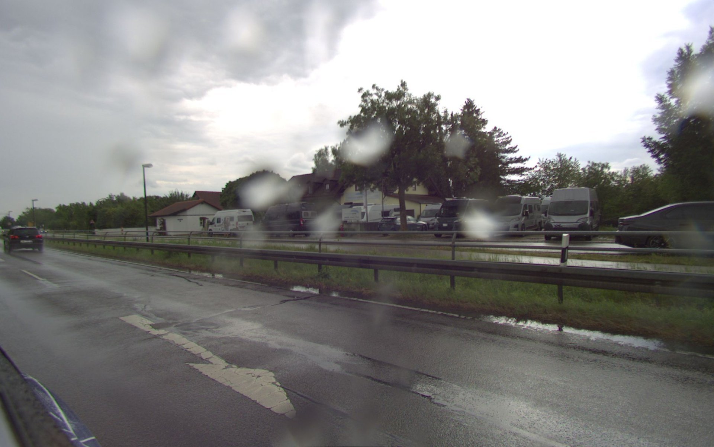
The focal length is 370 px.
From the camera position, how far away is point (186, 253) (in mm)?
15105

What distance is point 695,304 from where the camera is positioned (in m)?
6.34

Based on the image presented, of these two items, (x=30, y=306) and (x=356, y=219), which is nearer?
(x=30, y=306)

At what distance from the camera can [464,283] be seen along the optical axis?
334 inches

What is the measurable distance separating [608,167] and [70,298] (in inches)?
1367

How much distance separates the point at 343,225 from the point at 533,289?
2337 centimetres

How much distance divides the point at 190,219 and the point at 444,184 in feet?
117

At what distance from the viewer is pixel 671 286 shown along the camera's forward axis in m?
5.08

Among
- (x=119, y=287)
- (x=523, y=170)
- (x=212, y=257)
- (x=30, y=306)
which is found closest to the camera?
(x=30, y=306)

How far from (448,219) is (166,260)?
53.1 feet

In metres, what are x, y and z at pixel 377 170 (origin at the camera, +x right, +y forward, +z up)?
(1.91, 27.01, 3.66)

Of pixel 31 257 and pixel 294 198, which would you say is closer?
pixel 31 257

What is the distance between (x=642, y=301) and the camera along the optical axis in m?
6.34

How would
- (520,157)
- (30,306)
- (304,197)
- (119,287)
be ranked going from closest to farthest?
(30,306) → (119,287) → (304,197) → (520,157)

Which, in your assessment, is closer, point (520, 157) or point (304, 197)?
point (304, 197)

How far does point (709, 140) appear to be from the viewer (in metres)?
23.0

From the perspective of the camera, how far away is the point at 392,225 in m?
27.8

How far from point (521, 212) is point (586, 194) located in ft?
15.5

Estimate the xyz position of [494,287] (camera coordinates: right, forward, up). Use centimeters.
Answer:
(300, 778, -132)

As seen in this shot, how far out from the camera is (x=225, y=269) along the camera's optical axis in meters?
12.5

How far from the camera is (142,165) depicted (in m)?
23.9

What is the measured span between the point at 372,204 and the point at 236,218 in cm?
1300

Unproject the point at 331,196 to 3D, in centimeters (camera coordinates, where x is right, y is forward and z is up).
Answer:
(-247, 4510, 307)
